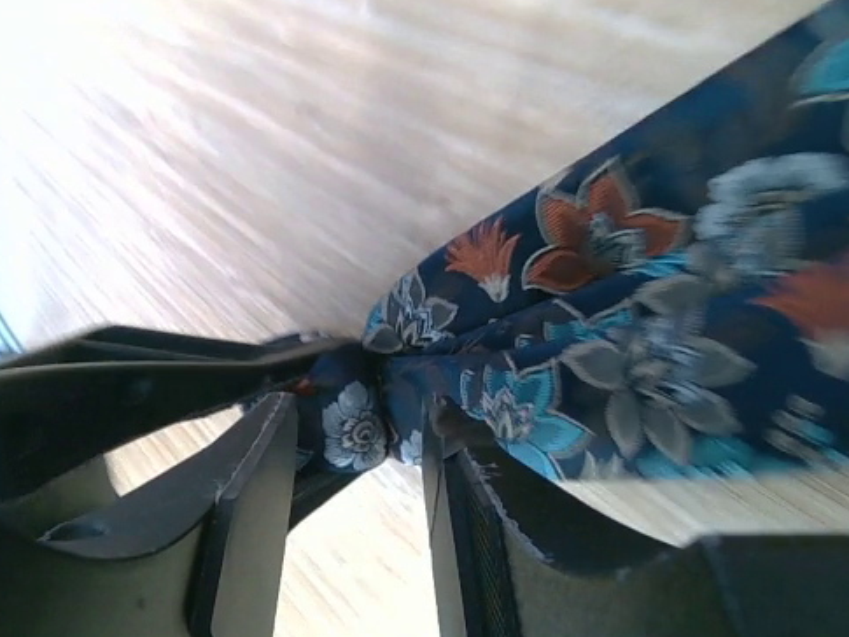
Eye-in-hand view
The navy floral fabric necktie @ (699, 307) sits 2.8 inches from the gripper's fingertips.
